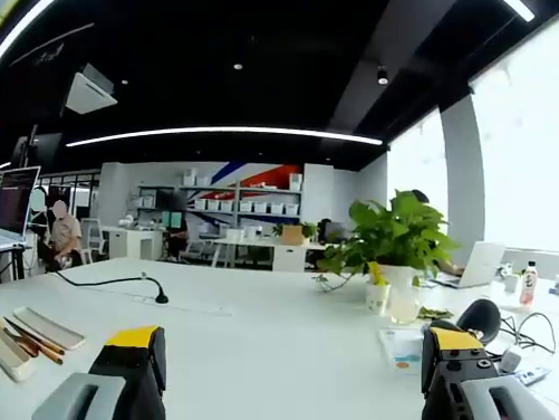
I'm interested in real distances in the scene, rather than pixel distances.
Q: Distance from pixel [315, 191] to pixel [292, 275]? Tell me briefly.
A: roughly 13.0 feet
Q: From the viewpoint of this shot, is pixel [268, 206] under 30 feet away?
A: Yep
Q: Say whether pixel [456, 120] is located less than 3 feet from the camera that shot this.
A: Nope
